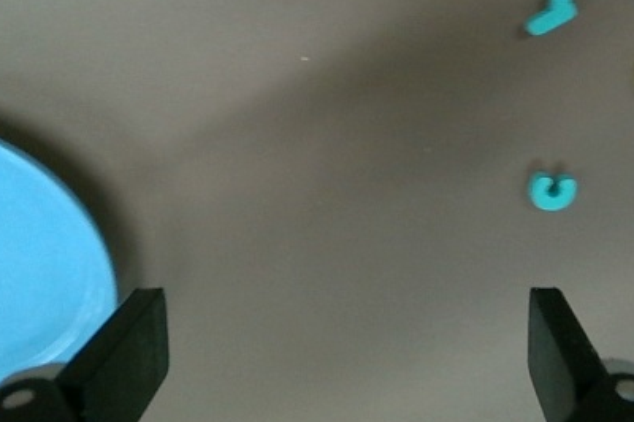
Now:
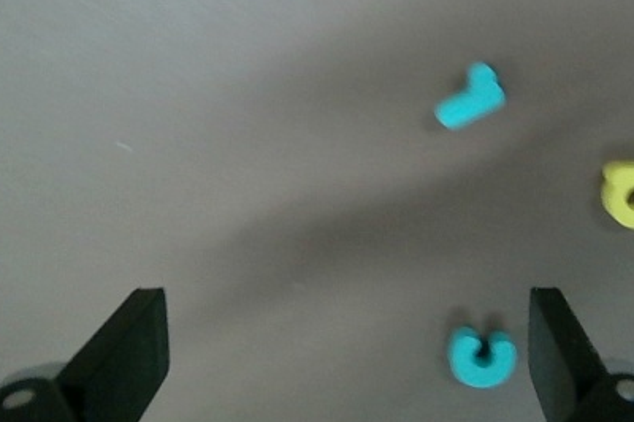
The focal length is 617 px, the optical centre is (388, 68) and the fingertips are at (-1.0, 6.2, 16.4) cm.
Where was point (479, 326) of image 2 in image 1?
[550, 171]
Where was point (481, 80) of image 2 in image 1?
[560, 1]
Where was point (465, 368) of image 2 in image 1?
[541, 198]
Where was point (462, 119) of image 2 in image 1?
[544, 29]
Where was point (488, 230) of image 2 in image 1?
[558, 105]
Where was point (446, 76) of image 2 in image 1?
out of view
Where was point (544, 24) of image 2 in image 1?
out of view
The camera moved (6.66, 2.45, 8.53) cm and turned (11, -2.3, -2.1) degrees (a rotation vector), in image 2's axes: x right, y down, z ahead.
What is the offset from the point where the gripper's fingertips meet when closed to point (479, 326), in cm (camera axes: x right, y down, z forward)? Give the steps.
Same point in image 1: (550, 171)
Lens distortion: small
With the camera's turn undone = (550, 171) rotated by (-11, 2.3, 2.1) degrees = (580, 307)
Parallax in x = 580 - 479 = 101 px
Pixels from centre = 580 - 388 = 192 px
Depth = (focal length · move right - pixels from centre · move ahead) / parallax = (617 · 6.66 - 192 · 8.53) / 101 = (4109.22 - 1637.76) / 101 = 2471.46 / 101 = 24.5 cm
Right of the camera = (x - centre x) · depth / focal length = (479 - 388) · 24.5 / 617 = 3.6 cm
Down from the camera = (y - centre y) · depth / focal length = (326 - 68) · 24.5 / 617 = 10.2 cm
From the fingertips = (right, down, depth) - fingertips = (3.6, 10.2, 24.5) - (-1.0, 6.2, 16.4) = (4.6, 4.0, 8.1) cm
Would the fingertips close on that exact spot? no
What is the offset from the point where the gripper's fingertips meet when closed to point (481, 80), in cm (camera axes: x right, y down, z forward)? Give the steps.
Same point in image 1: (560, 1)
Lens distortion: small
With the camera's turn undone = (560, 1) rotated by (-11, 2.3, 2.1) degrees = (587, 127)
Parallax in x = 587 - 481 = 106 px
Pixels from centre = 587 - 388 = 199 px
Depth = (focal length · move right - pixels from centre · move ahead) / parallax = (617 · 6.66 - 199 · 8.53) / 106 = (4109.22 - 1697.47) / 106 = 2411.75 / 106 = 22.8 cm
Right of the camera = (x - centre x) · depth / focal length = (481 - 388) · 22.8 / 617 = 3.4 cm
Down from the camera = (y - centre y) · depth / focal length = (80 - 68) · 22.8 / 617 = 0.4 cm
From the fingertips = (right, down, depth) - fingertips = (3.4, 0.4, 22.8) - (-1.0, 6.2, 16.4) = (4.4, -5.8, 6.4) cm
Would the fingertips close on that exact spot? no
